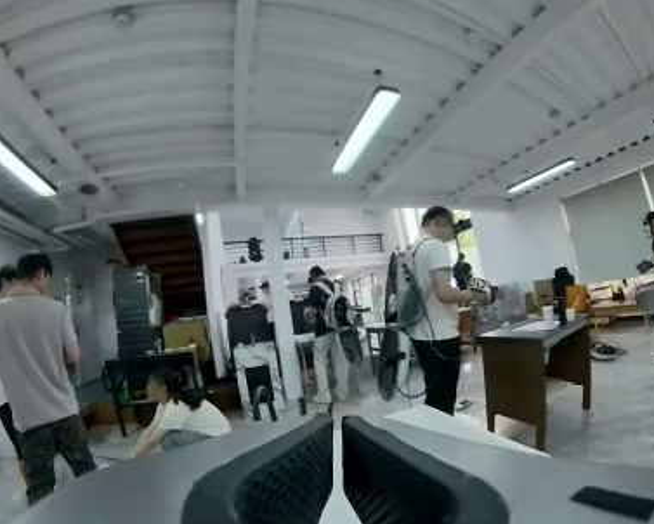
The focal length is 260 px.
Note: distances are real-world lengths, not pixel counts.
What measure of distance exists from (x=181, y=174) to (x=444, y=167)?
11.252 feet

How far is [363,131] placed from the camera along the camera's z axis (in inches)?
82.62

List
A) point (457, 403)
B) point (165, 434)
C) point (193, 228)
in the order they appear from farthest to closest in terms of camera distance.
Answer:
point (193, 228) > point (457, 403) > point (165, 434)

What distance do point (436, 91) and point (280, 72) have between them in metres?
1.337

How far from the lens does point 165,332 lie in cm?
281.2

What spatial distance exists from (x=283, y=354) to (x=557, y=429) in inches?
110.03

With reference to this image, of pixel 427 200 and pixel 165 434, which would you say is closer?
pixel 165 434

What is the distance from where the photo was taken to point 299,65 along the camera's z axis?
169.5 cm

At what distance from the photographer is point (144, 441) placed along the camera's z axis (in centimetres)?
126.6

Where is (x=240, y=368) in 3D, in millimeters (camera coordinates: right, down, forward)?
(-919, 1109, 2546)

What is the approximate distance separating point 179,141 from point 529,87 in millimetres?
3323

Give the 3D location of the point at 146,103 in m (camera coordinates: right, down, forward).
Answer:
(-1.408, -1.271, 1.695)

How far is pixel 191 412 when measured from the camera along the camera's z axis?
146.5cm

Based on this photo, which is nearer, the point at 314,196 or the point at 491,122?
the point at 491,122

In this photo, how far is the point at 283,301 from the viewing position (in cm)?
320.7

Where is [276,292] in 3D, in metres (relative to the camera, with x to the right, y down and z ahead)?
(-0.626, 0.373, 3.211)

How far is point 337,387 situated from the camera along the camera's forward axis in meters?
2.724

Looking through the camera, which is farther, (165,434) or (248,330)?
(248,330)

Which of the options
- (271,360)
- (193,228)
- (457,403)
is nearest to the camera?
(457,403)

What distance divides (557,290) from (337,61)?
17.265 ft

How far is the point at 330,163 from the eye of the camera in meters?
3.184

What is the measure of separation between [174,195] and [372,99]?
2544 mm

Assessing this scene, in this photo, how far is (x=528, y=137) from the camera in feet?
8.820
